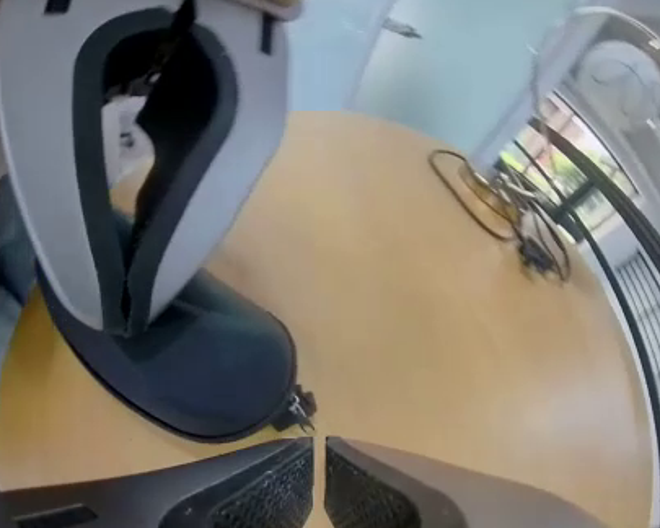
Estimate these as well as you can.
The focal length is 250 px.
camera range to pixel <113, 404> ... 0.090 meters
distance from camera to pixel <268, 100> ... 0.078 meters
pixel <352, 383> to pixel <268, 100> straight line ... 0.145 meters
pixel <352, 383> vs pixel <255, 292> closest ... pixel <352, 383>
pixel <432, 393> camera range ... 0.146 meters
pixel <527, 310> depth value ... 0.242 meters
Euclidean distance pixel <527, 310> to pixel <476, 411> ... 0.165 meters
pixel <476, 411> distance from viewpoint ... 0.145 meters
